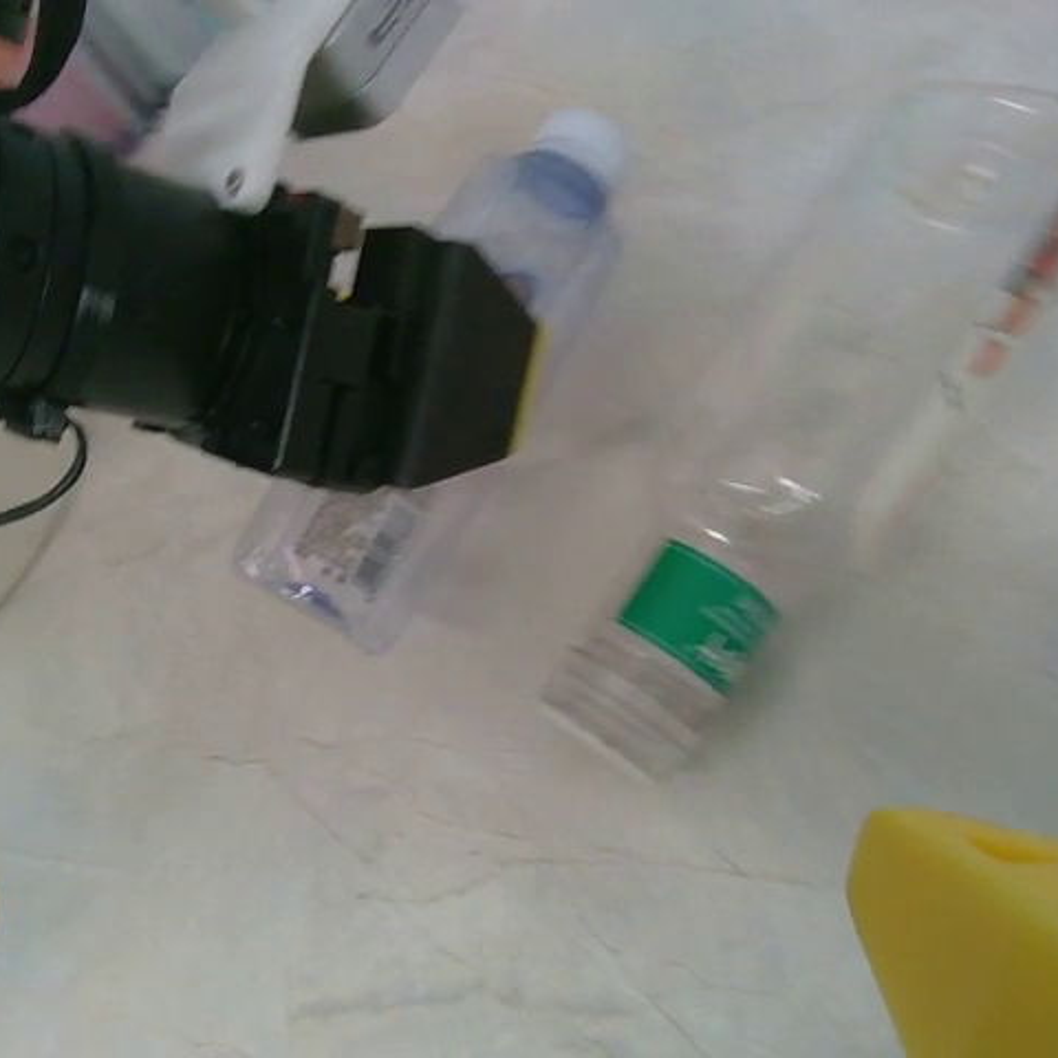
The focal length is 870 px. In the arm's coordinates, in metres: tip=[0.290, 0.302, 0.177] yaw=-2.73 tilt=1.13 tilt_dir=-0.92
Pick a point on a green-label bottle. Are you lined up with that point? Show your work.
Green-label bottle: pixel (688, 629)
Where the gripper would land if lowered straight down: (719, 1012)
Offset right in the image ≈ 0.019 m (as if seen from straight overhead; perspective puts the point's pixel left of the landing spot)
Offset up in the image ≈ 0.080 m
Image right, in the arm's axes = (cos(yaw), sin(yaw)) = (cos(-2.73), sin(-2.73)) = (-0.916, -0.400)
Image up, in the arm's axes = (-sin(yaw), cos(yaw)) = (0.400, -0.916)
Move = offset right × image right + offset up × image up = 0.019 × (-0.916, -0.400) + 0.080 × (0.400, -0.916) = (0.015, -0.081) m
Goal = tip + move = (0.290, 0.302) + (0.015, -0.081) = (0.305, 0.221) m
Length of the move = √(0.015² + (-0.081)²) = 0.082 m
Lined up (within 0.02 m)? 0.082 ≥ 0.02, so no
